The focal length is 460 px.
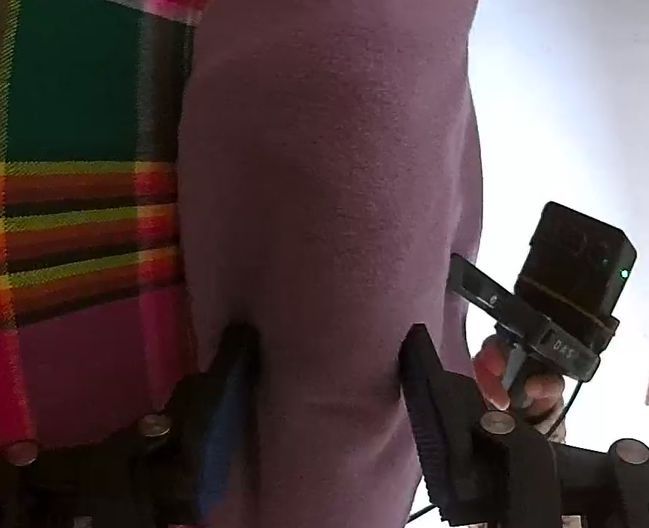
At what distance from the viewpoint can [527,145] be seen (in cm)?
134.4

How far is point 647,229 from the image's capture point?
1.198 metres

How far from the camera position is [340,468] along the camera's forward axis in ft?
0.366

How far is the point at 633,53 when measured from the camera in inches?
42.71

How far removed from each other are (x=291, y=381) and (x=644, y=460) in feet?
0.265

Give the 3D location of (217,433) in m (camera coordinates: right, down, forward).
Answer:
(-0.021, 0.034, 0.085)

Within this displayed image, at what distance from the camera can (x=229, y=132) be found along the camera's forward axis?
0.097 meters

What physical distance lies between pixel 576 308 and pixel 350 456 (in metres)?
0.263

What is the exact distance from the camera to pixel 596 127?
3.981 ft

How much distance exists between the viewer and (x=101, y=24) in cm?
7.7

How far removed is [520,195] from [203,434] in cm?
149.0

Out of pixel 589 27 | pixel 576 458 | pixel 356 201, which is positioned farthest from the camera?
pixel 589 27

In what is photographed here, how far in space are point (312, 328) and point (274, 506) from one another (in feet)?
0.177

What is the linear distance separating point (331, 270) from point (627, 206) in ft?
4.862

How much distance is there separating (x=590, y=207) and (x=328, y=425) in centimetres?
146.1

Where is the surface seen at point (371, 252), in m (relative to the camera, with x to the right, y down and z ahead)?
(0.010, -0.003, 0.101)

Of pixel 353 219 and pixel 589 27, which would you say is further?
pixel 589 27

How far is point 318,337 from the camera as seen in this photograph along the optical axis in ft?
0.344

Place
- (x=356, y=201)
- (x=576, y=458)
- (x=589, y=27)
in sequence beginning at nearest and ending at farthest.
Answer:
(x=576, y=458) < (x=356, y=201) < (x=589, y=27)

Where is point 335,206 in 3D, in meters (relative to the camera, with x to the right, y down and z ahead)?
(0.002, -0.012, 0.097)

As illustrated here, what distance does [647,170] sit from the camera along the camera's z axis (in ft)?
3.805

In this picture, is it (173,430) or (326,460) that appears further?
(326,460)

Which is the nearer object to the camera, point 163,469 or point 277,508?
point 163,469
